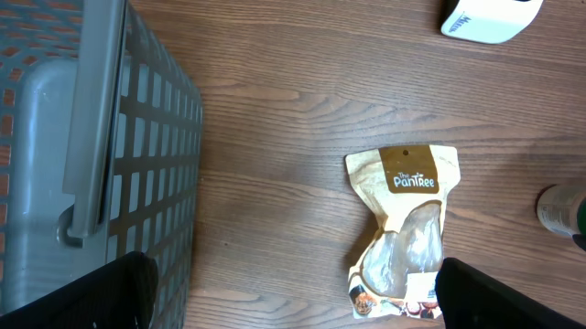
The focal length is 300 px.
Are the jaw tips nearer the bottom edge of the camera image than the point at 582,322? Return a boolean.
False
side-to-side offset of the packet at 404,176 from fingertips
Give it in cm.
right by 13.8
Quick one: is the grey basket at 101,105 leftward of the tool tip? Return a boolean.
True
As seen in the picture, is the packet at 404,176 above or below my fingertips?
Above
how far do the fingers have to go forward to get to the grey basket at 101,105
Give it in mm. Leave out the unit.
72
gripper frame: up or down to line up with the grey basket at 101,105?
up
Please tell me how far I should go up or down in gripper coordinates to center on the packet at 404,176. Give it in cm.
down by 10.5
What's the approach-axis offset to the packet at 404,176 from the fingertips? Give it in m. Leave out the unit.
0.260
